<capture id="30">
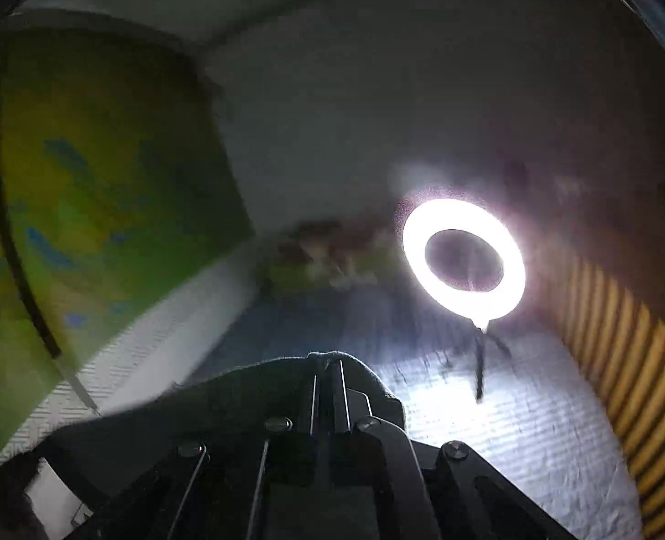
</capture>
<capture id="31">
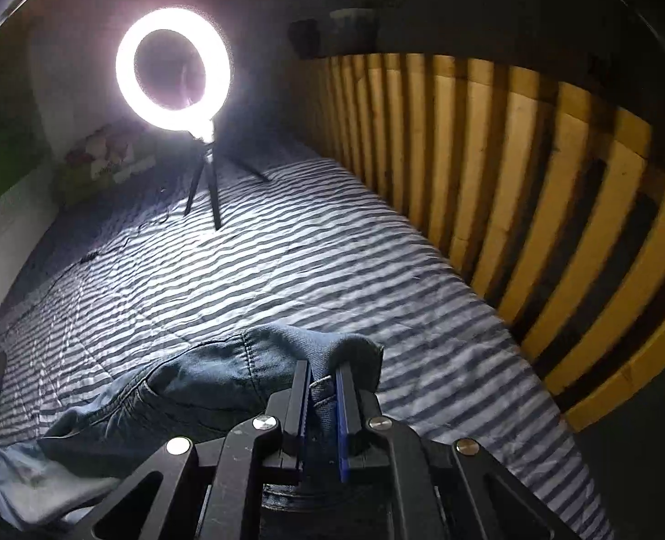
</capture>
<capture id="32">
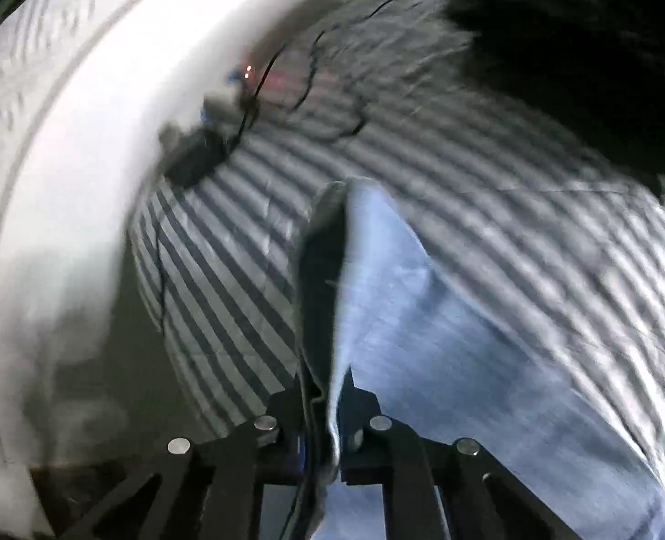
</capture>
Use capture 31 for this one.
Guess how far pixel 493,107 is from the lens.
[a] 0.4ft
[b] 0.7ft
[b]
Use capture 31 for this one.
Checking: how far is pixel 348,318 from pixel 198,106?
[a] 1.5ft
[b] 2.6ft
[a]
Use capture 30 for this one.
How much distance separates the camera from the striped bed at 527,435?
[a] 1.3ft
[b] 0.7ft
[a]
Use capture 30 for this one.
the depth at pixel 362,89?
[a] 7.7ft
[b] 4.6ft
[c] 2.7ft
[b]
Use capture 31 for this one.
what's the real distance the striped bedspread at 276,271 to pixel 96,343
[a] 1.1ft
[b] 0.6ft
[a]
